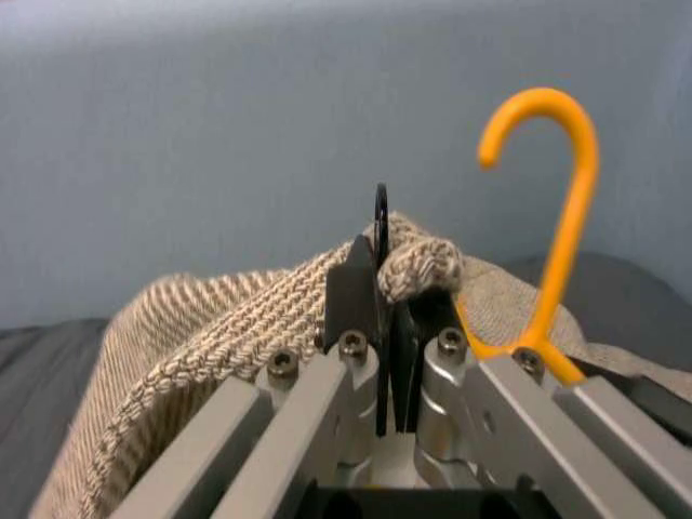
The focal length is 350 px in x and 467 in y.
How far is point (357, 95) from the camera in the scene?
51.4 centimetres

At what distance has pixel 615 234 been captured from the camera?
2.124 feet

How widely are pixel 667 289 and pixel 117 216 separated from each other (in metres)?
0.882

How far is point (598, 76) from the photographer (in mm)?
534

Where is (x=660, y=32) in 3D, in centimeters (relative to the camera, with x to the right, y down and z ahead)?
(47.0, -25.1, 51.9)

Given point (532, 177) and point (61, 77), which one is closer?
point (61, 77)

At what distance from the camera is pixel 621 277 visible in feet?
1.927

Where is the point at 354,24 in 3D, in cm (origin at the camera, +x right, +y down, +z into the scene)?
(1.6, -24.1, 47.9)

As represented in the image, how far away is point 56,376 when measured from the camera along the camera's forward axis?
1.679 feet

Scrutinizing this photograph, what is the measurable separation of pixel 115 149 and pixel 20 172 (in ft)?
0.463

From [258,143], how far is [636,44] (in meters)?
0.574

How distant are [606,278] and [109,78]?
0.797 metres

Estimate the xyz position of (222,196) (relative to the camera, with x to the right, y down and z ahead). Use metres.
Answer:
(-0.189, -0.075, 0.553)

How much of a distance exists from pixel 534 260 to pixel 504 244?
2.41 inches

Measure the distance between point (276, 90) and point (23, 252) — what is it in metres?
0.454

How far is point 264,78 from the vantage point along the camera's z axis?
0.494 meters

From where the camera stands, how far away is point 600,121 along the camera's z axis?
1.847 feet

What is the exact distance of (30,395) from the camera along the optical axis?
48.9 cm

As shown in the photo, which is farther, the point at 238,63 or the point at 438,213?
the point at 438,213

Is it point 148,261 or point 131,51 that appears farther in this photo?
point 148,261

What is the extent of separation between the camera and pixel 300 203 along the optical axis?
0.569m
